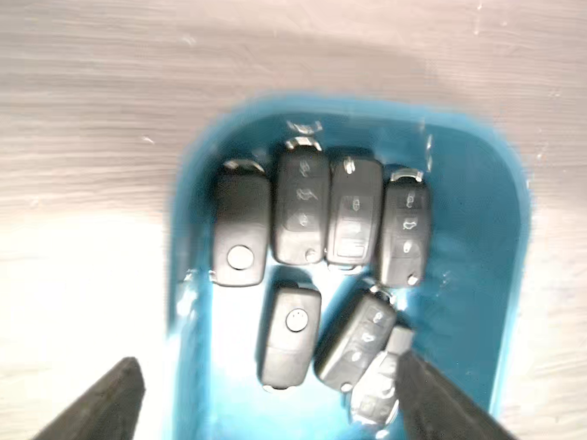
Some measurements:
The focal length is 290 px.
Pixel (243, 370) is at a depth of 18.7cm.
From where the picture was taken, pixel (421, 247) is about 18.4cm away.
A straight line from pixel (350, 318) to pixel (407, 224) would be 6.4cm long.
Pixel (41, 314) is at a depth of 15.6cm.
